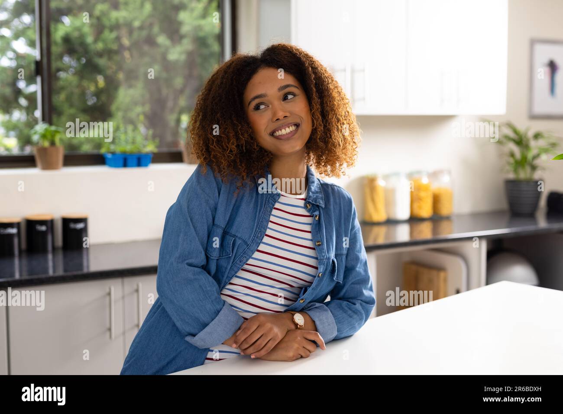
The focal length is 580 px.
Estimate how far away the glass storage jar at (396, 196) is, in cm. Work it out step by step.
Opposite edges: (396, 172), (398, 221)
Physical span ≈ 26.0 cm
Span in pixels = √((398 - 396)² + (221 - 172)²) = 49 px
Depth = focal length · physical span / span in pixels = 580 · 26.0 / 49 = 307.8 cm
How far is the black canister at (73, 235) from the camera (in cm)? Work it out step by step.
Opposite edges: (74, 215), (74, 250)
Physical span ≈ 14.4 cm
Span in pixels = 250 - 215 = 35 px
Depth = focal length · physical span / span in pixels = 580 · 14.4 / 35 = 238.6 cm
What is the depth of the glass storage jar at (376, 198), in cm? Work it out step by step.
Opposite edges: (375, 174), (375, 223)
Physical span ≈ 26.0 cm
Span in pixels = 223 - 174 = 49 px
Depth = focal length · physical span / span in pixels = 580 · 26.0 / 49 = 307.8 cm
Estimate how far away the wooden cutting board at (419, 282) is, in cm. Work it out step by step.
Opposite edges: (401, 285), (447, 285)
Physical span ≈ 24.2 cm
Span in pixels = 447 - 401 = 46 px
Depth = focal length · physical span / span in pixels = 580 · 24.2 / 46 = 305.1 cm
